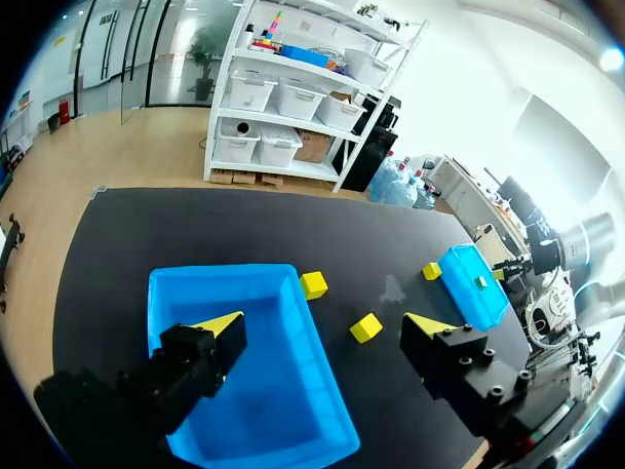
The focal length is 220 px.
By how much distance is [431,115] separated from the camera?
7.182 feet

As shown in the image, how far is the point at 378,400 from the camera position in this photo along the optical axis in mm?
226

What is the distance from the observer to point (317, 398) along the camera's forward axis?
0.633 ft

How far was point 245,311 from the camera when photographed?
0.261 metres

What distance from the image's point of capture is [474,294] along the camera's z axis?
0.370 metres

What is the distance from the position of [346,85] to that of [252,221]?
1.767 m

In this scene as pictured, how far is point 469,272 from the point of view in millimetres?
509

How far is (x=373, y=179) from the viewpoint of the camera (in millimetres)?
1998

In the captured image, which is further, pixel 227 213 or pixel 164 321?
pixel 227 213

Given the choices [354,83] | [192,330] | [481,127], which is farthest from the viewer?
[481,127]

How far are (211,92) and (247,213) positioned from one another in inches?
113.71

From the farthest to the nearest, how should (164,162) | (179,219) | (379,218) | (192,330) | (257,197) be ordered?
(164,162) > (379,218) > (257,197) > (179,219) > (192,330)

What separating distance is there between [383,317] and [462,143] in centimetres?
348.7

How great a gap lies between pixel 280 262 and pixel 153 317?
21.2 centimetres

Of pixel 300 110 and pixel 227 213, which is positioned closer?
pixel 227 213

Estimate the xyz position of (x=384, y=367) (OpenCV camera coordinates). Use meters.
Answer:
(0.105, 0.200, 0.266)

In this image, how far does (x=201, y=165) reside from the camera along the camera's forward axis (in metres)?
1.546

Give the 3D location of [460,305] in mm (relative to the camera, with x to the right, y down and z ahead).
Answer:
(347, 167, 403)

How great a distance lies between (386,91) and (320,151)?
0.734m

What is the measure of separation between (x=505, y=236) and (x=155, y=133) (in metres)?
4.368

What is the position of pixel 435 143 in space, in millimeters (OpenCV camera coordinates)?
(1724, -1306, 2501)

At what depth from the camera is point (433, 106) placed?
209.7 centimetres
